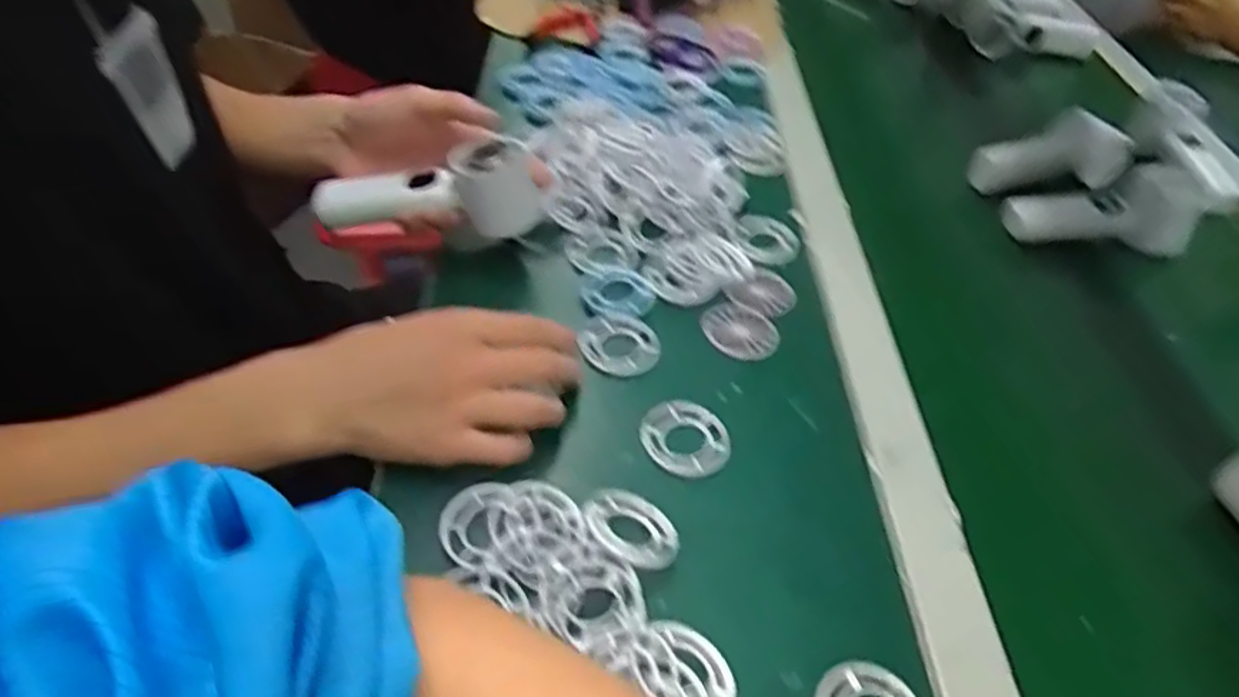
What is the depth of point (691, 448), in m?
0.502
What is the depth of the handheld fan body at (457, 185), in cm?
59.0
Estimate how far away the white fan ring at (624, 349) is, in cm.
56.4
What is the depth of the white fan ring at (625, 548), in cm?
43.7
